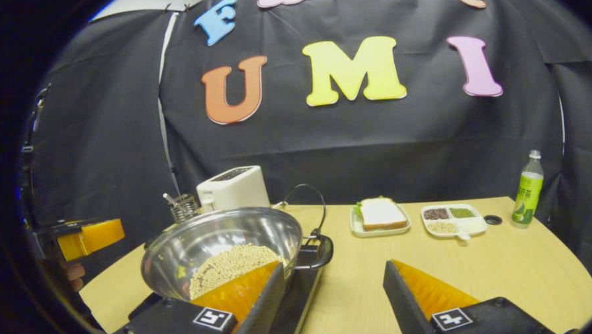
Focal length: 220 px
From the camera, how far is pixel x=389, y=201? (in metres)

0.528

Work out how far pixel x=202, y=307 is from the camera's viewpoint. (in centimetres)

7.1

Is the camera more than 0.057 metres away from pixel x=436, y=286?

yes

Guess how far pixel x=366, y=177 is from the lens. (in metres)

0.729

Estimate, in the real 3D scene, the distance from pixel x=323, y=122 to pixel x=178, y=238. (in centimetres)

62.3

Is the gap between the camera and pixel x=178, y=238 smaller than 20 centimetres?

no

